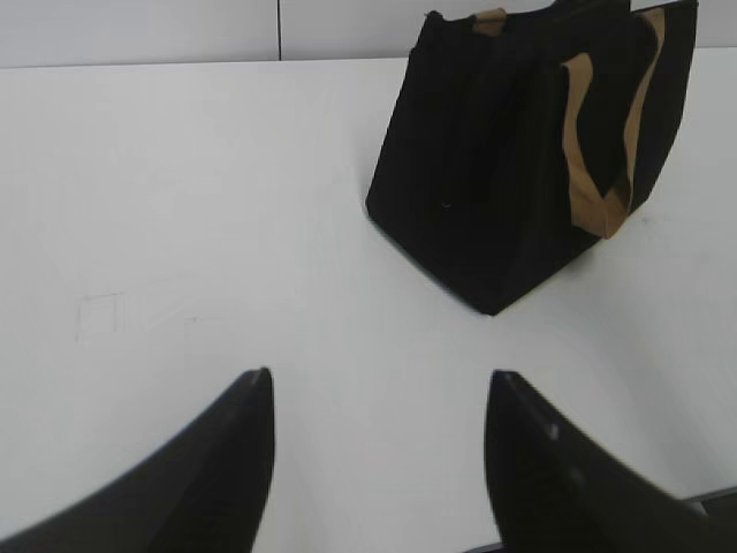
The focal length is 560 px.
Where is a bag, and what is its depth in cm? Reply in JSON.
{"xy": [536, 120], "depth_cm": 34.7}
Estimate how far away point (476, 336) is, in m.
0.44
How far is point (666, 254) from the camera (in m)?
0.51
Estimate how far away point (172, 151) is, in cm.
58.1
